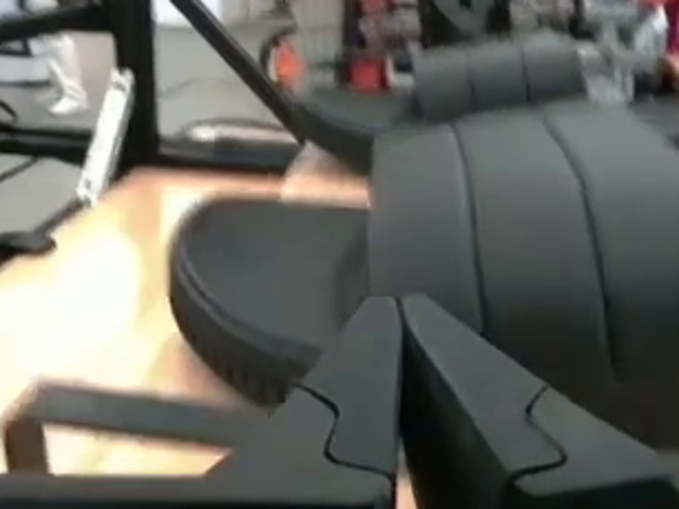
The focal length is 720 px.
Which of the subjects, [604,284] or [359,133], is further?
[359,133]

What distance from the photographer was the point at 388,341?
0.288ft

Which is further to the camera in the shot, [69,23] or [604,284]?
[69,23]

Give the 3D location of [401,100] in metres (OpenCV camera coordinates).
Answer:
(0.031, -0.076, 0.353)

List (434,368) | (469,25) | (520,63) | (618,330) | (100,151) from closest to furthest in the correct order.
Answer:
(434,368) < (618,330) < (520,63) < (469,25) < (100,151)

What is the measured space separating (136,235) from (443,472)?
0.57 m

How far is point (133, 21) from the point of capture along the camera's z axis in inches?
28.24

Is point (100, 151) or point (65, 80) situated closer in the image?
point (100, 151)

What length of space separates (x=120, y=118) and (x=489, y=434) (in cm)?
71.7

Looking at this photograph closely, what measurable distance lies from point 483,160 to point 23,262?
486 millimetres

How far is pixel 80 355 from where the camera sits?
453 millimetres

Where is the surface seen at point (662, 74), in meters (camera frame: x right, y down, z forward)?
(0.937, -0.525, 2.069)

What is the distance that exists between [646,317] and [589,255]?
1.6cm

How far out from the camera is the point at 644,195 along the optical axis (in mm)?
152

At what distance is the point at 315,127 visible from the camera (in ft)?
1.10

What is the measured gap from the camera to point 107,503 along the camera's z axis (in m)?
0.04

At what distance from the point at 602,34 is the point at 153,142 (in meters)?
1.66

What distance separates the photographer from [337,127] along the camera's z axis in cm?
32.7

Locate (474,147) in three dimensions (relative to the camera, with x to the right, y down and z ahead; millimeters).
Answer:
(33, -26, 176)

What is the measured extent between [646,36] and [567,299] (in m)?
2.14

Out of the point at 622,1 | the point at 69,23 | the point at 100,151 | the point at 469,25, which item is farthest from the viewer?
the point at 622,1

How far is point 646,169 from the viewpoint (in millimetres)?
156

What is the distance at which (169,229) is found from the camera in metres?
0.64
